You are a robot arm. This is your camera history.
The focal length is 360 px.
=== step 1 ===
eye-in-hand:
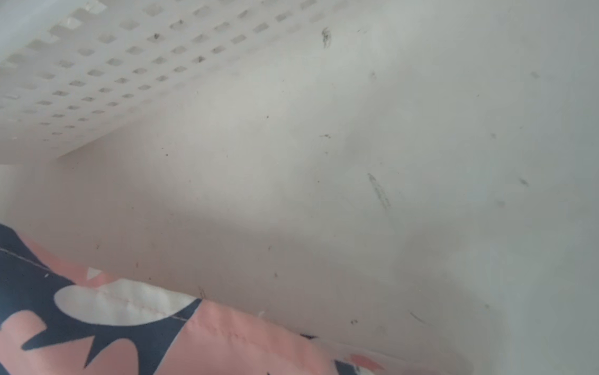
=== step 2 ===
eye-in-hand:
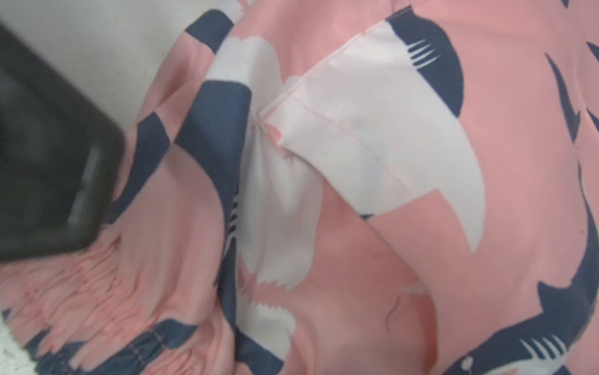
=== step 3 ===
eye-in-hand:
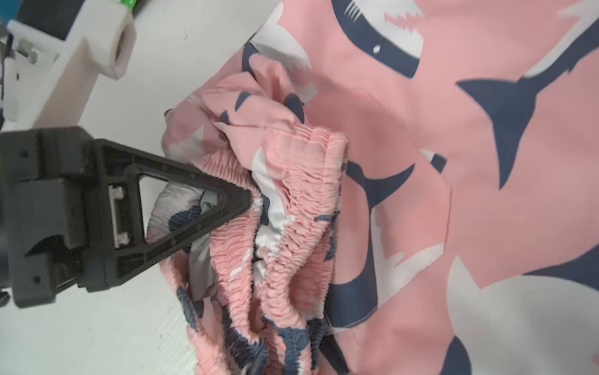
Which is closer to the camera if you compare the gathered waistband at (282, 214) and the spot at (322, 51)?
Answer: Of the gathered waistband at (282, 214) and the spot at (322, 51), the shallower in depth is the gathered waistband at (282, 214).
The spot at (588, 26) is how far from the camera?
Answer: The camera sees the spot at (588, 26) at a depth of 6.9 inches.
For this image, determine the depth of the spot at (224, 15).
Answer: The estimated depth of the spot at (224, 15) from the camera is 11.9 inches.
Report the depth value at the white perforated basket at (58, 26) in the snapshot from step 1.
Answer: The white perforated basket at (58, 26) in the snapshot from step 1 sits 4.0 inches from the camera.
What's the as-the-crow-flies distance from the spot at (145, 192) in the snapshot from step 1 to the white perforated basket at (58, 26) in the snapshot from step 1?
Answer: The direct distance between the spot at (145, 192) in the snapshot from step 1 and the white perforated basket at (58, 26) in the snapshot from step 1 works out to 4.0 inches.
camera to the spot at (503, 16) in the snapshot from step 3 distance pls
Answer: The spot at (503, 16) in the snapshot from step 3 lies at roughly 7.4 inches from the camera.
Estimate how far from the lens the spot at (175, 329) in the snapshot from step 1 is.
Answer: The image puts the spot at (175, 329) in the snapshot from step 1 at a depth of 5.6 inches.
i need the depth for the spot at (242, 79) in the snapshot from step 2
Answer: The spot at (242, 79) in the snapshot from step 2 appears at a camera distance of 4.0 inches.
